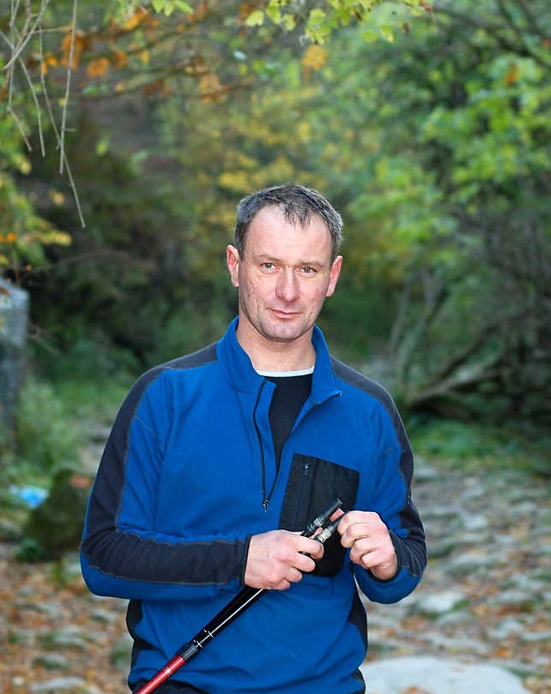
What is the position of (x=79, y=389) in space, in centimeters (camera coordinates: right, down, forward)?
(-330, 72, 2147)

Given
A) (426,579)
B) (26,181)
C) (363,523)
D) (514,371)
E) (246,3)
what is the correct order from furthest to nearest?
(26,181)
(514,371)
(426,579)
(246,3)
(363,523)

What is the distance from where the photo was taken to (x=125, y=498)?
318 cm

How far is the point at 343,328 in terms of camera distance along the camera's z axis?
30742 mm

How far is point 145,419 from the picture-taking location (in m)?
3.21

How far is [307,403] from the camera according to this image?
10.8 feet

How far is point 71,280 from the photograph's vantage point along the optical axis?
2203 centimetres

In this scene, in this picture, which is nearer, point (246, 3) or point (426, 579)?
point (246, 3)

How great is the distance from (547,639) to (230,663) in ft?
20.5

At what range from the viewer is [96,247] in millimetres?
21438

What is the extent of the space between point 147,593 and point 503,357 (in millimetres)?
14056

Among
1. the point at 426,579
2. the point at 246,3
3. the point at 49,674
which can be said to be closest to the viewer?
the point at 246,3

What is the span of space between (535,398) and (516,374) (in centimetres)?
56

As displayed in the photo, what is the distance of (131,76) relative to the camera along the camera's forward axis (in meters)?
6.99

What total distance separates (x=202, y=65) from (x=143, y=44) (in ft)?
3.66

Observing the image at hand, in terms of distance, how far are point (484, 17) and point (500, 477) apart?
5.38 m

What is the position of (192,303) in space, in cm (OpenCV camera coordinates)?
(-164, -87, 2530)

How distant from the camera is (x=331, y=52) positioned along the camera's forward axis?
1898cm

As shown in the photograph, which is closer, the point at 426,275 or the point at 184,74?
the point at 184,74

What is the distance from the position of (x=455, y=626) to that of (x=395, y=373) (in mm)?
12349

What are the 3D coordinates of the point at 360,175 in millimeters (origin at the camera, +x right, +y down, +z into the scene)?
(1487, -2986, 22206)

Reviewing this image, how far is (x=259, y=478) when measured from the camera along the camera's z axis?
3211 millimetres

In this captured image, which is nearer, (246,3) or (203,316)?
(246,3)
